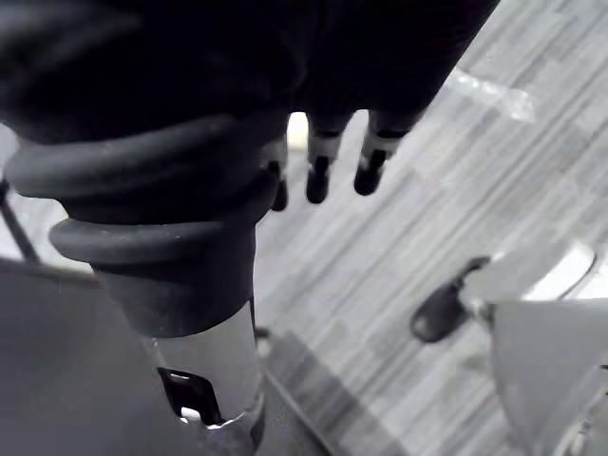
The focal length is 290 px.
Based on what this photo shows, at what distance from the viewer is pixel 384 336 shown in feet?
1.81

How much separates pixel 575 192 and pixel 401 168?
295mm

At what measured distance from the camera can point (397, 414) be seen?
0.52 metres

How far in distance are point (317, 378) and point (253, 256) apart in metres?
0.57

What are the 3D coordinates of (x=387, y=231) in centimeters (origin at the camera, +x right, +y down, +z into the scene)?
(18.6, -1.6, 59.2)

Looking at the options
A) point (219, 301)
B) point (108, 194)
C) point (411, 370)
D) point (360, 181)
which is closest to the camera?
point (108, 194)

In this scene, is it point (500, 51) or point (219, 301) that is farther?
point (500, 51)

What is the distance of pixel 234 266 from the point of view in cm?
7.5

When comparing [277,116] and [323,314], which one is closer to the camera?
[277,116]

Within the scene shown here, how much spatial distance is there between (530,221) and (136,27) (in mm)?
643

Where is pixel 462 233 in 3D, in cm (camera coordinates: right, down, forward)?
(31.3, -1.2, 54.3)

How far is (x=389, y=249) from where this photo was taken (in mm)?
582

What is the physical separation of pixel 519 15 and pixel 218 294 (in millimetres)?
876

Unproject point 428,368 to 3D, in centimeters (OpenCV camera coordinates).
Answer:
(23.7, 23.1, 51.5)

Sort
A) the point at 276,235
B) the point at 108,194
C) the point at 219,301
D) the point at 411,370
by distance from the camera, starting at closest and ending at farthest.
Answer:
the point at 108,194, the point at 219,301, the point at 411,370, the point at 276,235

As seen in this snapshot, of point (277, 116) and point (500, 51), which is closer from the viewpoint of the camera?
point (277, 116)

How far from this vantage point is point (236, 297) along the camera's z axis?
0.265 feet

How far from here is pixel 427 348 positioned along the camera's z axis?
20.56 inches

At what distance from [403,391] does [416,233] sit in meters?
0.30

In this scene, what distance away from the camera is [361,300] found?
22.83 inches

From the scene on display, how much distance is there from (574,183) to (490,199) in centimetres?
13.2

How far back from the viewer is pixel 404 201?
1.943 ft

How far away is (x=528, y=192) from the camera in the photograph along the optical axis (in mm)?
521
